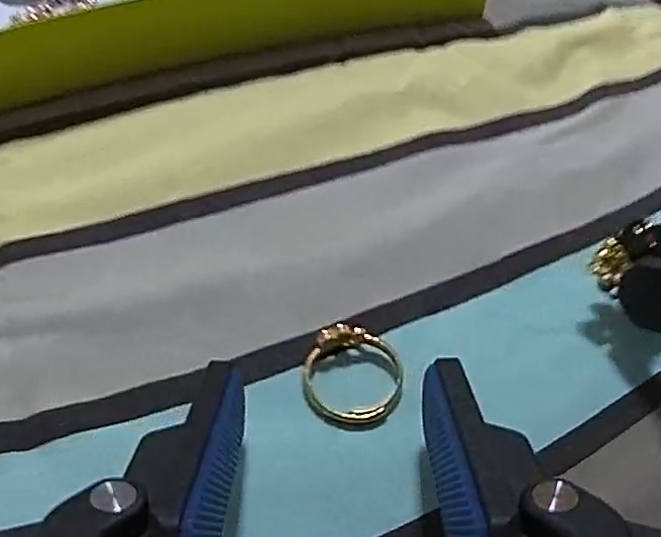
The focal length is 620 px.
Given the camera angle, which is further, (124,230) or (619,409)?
(124,230)

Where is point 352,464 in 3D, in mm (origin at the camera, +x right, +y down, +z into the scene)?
(5, 43, 130)

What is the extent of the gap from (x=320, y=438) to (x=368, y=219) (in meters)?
0.066

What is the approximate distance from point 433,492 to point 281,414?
38mm

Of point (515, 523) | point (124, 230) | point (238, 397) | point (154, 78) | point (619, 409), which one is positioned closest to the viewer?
point (515, 523)

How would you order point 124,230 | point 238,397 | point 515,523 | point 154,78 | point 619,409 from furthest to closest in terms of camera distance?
point 154,78
point 124,230
point 619,409
point 238,397
point 515,523

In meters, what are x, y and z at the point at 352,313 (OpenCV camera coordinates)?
(0.005, 0.011, 0.154)

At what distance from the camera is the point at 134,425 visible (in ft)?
0.427

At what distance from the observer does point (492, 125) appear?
0.204 meters

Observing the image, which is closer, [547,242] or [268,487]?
[268,487]

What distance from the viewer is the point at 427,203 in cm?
17.9

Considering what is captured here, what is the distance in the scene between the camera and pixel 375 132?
0.196 metres

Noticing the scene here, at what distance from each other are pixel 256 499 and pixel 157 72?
150 millimetres

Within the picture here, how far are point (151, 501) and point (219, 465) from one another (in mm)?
21

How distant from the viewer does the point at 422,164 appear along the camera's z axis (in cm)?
18.9

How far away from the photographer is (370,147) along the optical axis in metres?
0.191

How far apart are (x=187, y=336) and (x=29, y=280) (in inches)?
1.83

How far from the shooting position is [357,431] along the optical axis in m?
0.135

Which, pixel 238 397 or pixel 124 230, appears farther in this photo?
pixel 124 230

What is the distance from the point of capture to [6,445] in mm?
123

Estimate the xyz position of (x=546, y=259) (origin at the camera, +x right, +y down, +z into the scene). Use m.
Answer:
(0.062, -0.002, 0.170)

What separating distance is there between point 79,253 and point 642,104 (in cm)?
21.3

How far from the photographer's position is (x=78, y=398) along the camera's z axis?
5.20 inches
